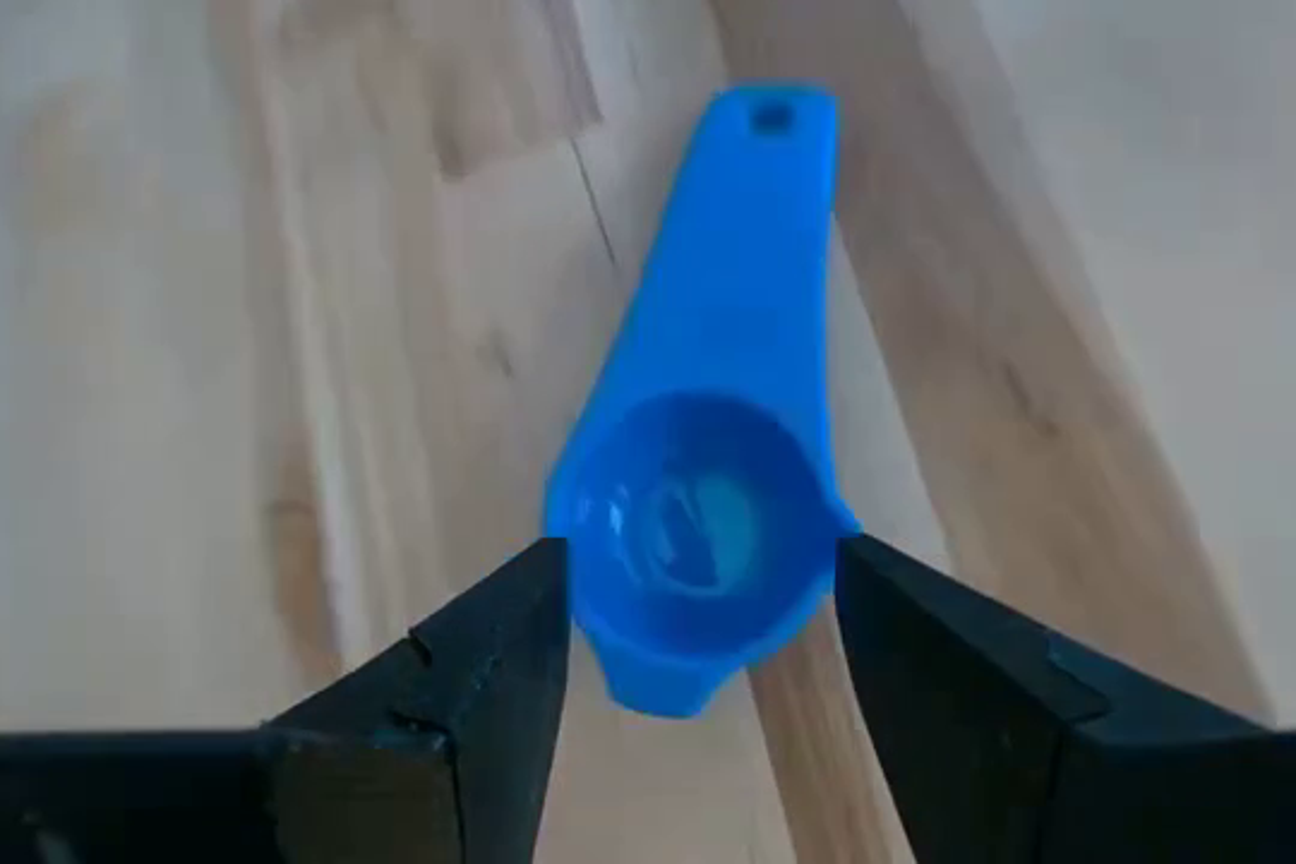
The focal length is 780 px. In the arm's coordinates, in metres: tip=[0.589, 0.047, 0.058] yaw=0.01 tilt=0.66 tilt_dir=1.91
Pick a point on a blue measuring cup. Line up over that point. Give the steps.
Blue measuring cup: pixel (702, 517)
Where the gripper would land: (740, 583)
Error right in the image ≈ -0.007 m
Error up in the image ≈ 0.013 m
Image right, in the arm's axes = (cos(yaw), sin(yaw)) = (cos(0.01), sin(0.01)) = (1.000, 0.010)
Image up, in the arm's axes = (-sin(yaw), cos(yaw)) = (-0.010, 1.000)
Move = error right × image right + error up × image up = -0.007 × (1.000, 0.010) + 0.013 × (-0.010, 1.000) = (-0.007, 0.013) m
Target = tip + move = (0.589, 0.047) + (-0.007, 0.013) = (0.582, 0.060) m
Length of the move = √((-0.007)² + 0.013²) = 0.015 m
Lined up to begin with (within 0.02 m)? 0.015 < 0.02, so yes
